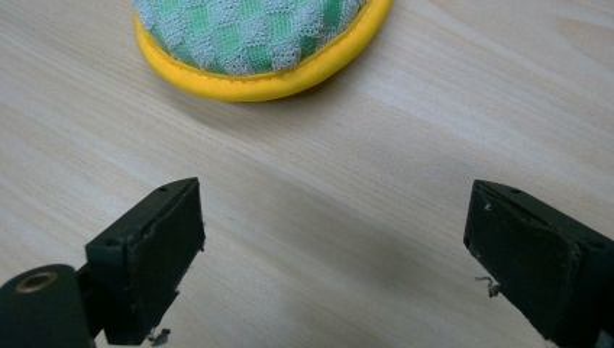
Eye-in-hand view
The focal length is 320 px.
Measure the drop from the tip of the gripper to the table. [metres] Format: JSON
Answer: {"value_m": 0.023}
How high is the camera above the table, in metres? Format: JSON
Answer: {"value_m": 0.135}
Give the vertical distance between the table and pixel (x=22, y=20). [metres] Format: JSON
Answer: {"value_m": 0.000}
